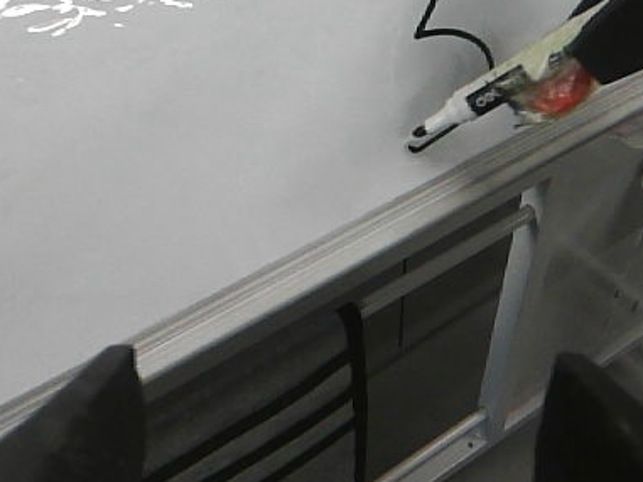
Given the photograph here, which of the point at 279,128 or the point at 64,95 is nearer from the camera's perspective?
the point at 64,95

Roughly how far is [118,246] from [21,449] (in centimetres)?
23.6

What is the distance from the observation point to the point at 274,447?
495 mm

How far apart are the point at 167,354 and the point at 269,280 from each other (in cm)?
5.0

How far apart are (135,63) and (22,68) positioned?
39mm

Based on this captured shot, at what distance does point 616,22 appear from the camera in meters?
0.284

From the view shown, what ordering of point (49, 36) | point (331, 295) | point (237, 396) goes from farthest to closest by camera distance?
point (237, 396)
point (331, 295)
point (49, 36)

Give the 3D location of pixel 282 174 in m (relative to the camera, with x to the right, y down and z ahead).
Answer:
(-0.016, -0.027, 0.342)

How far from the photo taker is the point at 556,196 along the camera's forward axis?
50.6cm

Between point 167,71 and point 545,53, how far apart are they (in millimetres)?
143

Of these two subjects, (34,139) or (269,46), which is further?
(269,46)

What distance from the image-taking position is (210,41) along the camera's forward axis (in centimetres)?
31.7

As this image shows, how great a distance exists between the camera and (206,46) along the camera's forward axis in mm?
317

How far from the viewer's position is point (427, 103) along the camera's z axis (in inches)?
14.42

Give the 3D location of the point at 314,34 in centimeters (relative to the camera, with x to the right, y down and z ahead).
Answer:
(-0.3, -8.5, 33.5)

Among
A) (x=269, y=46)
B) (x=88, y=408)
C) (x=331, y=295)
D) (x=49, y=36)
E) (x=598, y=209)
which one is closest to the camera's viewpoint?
(x=88, y=408)

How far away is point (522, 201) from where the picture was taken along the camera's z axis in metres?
0.512

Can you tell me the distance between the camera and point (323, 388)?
489mm

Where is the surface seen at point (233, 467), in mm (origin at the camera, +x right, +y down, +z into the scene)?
(-49, 127, 484)

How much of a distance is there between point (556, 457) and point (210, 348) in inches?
9.60

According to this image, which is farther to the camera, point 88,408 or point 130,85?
point 130,85

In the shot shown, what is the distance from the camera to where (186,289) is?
1.093ft

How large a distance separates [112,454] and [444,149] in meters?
0.295
